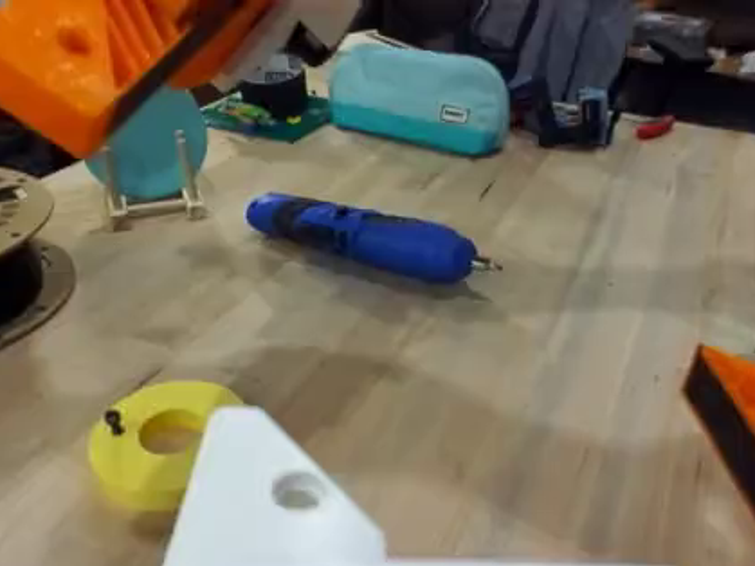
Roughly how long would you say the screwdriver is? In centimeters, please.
21.3 centimeters
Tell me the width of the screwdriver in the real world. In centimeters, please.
4.5 centimeters
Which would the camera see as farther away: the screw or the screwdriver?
The screwdriver
